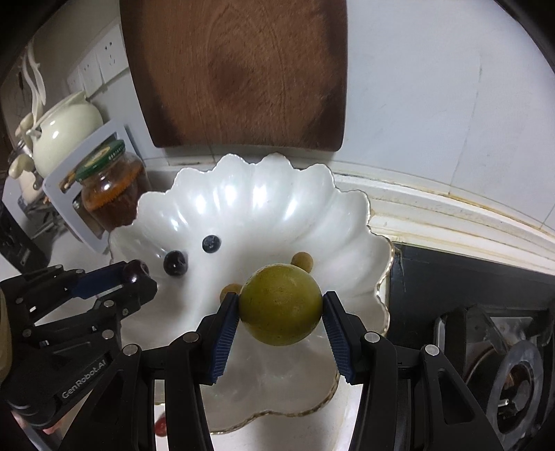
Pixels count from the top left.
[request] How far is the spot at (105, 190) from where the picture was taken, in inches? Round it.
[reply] 7 inches
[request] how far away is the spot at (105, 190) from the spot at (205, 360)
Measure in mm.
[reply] 240 millimeters
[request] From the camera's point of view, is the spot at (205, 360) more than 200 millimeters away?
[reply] Nope
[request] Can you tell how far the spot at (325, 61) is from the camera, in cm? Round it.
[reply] 13 centimeters
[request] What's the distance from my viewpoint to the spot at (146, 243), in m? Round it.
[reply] 0.22 meters
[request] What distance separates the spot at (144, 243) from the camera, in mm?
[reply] 222 millimeters
